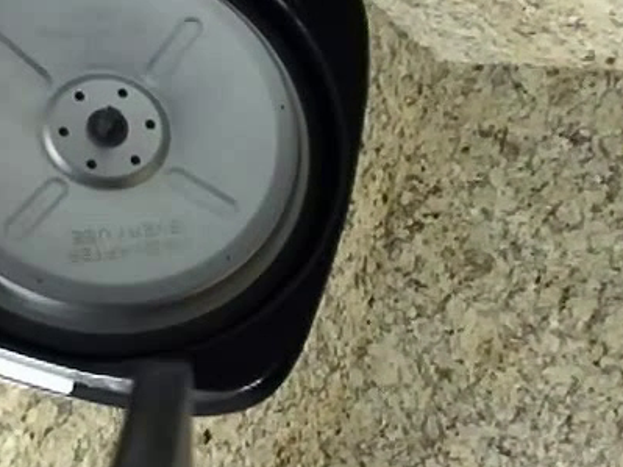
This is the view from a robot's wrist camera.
<question>Where along the depth axis is the point at (589,270), counting from the camera? Report lengths in inches. Return JSON.</question>
<answer>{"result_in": 44.5}</answer>
<question>When you look at this picture and think about how far things are from the camera, which would you say is nearer, the point at (99,32) or the point at (434,356)? Return JSON.</question>
<answer>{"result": "point at (99,32)"}</answer>
<question>What distance is the point at (230,191) from the camera at? Report lengths in inches. Return JSON.</question>
<answer>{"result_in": 20.8}</answer>
<question>Can you tell if the point at (570,228) is more than 26 in away from the camera? Return JSON.</question>
<answer>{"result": true}</answer>
